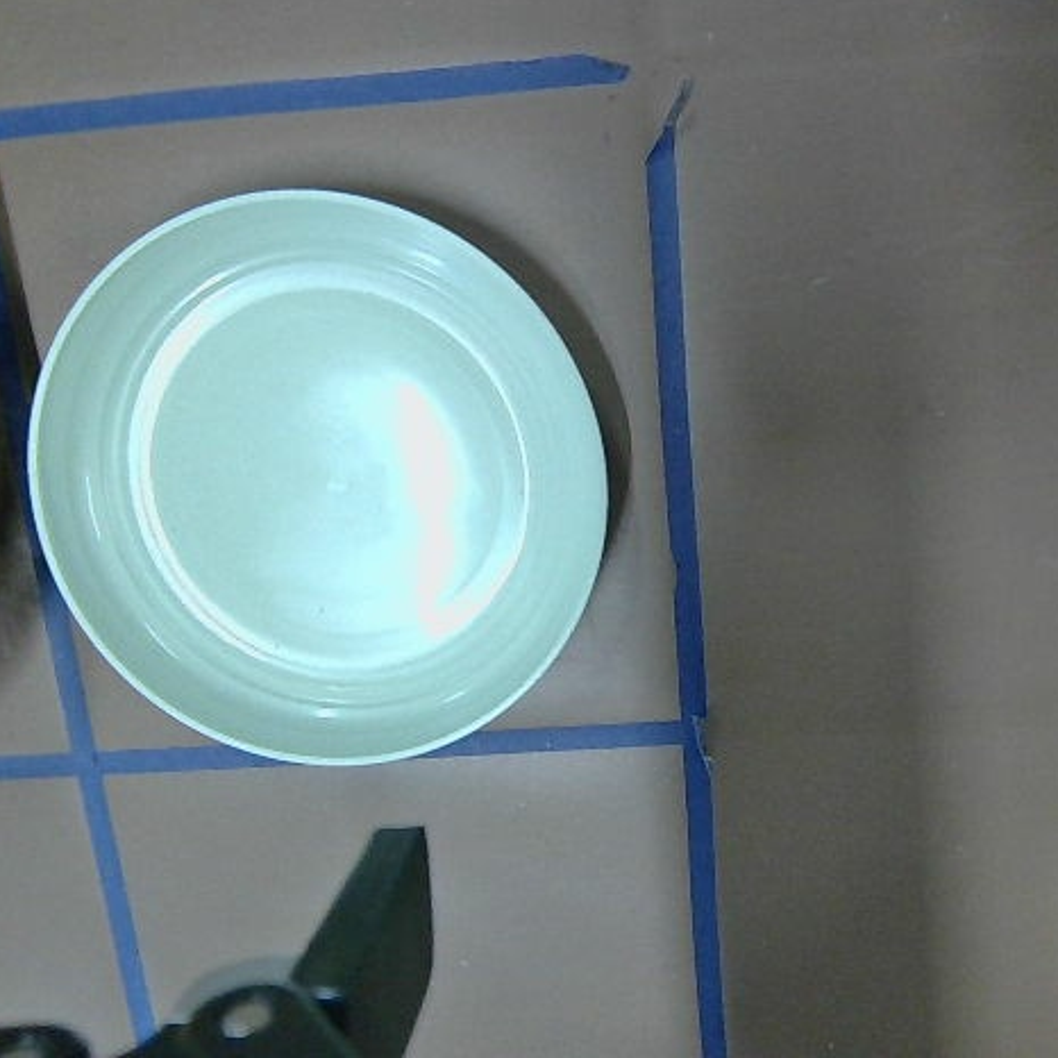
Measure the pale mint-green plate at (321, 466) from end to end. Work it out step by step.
Actual size ~ 19.8 cm
Endpoints: (30, 476), (605, 476)
Size in pixels = 605 - 30 = 575 px
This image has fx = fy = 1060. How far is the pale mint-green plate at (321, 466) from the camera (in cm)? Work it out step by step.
Depth = focal length * actual size / size in pixels = 1060 * 19.8 / 575 = 36.5 cm
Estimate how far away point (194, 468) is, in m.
0.38
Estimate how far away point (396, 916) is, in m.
0.12
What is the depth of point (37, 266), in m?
0.37
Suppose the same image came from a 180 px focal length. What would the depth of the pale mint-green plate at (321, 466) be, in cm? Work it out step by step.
Depth = focal length * actual size / size in pixels = 180 * 19.8 / 575 = 6.2 cm
